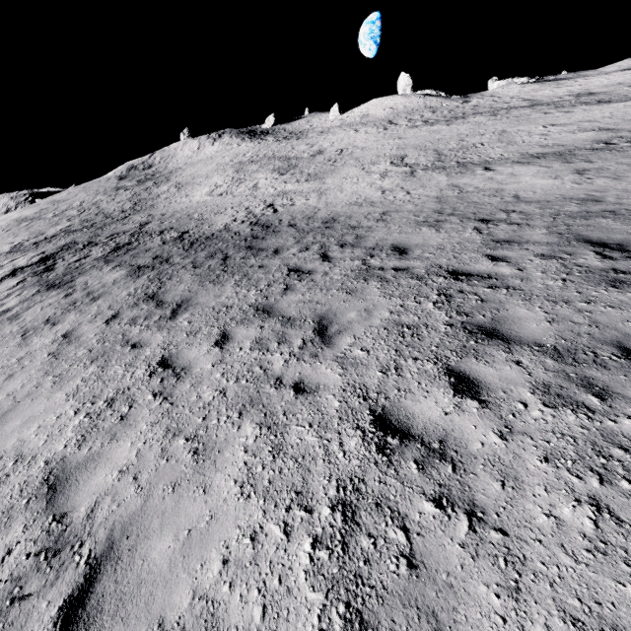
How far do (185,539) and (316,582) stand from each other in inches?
50.1

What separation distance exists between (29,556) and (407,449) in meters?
3.79

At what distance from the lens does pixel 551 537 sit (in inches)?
88.7

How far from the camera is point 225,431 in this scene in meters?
3.87

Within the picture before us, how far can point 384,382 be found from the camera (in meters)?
4.01

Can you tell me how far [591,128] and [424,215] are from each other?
14.8 metres

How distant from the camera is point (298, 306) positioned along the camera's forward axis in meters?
6.49

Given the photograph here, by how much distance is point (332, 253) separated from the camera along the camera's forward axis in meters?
9.16

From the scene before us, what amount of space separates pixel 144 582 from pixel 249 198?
24396 millimetres

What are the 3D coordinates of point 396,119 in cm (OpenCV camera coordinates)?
(1033, -2485, 4006)

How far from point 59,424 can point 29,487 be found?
109 cm

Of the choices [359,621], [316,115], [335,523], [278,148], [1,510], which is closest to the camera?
[359,621]

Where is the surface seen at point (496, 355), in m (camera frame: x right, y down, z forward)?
(2.30, 0.51, 4.00)

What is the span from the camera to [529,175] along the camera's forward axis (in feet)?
42.5

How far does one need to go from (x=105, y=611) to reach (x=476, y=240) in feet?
29.1

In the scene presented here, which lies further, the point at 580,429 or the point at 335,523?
the point at 580,429

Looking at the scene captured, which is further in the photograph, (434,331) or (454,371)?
(434,331)

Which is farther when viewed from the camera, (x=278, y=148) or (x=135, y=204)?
(x=278, y=148)

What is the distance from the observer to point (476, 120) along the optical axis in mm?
27266

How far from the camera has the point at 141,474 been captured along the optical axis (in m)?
3.57

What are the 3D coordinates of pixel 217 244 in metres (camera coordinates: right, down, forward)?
(-4.12, -3.00, 13.24)

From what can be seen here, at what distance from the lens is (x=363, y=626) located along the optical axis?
2.07m

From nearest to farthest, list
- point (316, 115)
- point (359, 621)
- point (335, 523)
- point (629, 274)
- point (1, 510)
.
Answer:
point (359, 621), point (335, 523), point (1, 510), point (629, 274), point (316, 115)
